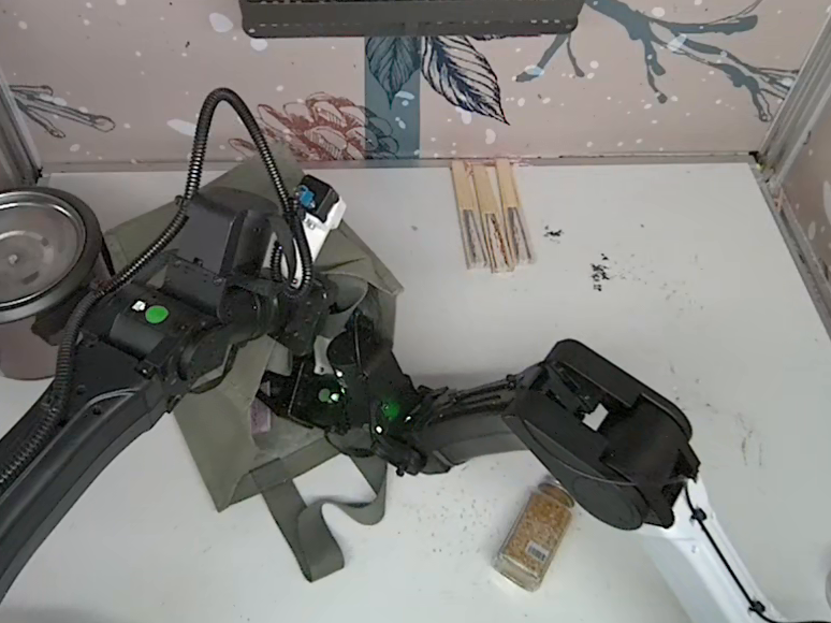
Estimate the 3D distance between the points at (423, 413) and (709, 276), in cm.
53.5
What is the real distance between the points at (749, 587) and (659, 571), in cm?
7.4
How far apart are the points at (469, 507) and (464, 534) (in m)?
0.031
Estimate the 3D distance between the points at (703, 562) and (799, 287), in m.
0.611
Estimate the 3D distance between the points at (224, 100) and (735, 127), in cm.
92.2
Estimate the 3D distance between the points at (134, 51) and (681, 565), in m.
0.932
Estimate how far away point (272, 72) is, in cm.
114.8
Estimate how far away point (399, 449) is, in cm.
79.4
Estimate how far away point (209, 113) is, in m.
0.588
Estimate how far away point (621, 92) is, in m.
1.189
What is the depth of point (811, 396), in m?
0.973
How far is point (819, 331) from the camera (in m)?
1.039
